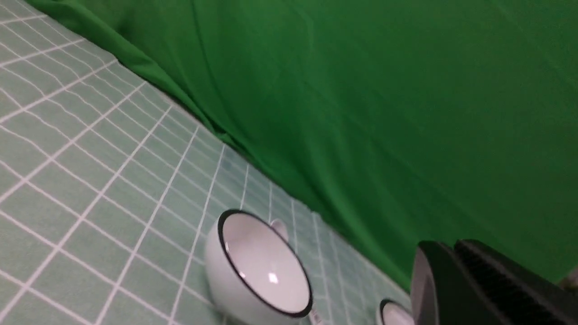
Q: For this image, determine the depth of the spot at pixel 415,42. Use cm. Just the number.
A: 61.9
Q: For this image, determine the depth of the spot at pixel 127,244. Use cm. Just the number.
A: 33.4
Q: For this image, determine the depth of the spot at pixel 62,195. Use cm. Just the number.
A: 32.2
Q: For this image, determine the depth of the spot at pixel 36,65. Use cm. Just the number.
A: 43.3
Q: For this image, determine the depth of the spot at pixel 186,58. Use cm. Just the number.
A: 61.7
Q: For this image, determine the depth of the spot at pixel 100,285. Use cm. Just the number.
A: 28.6
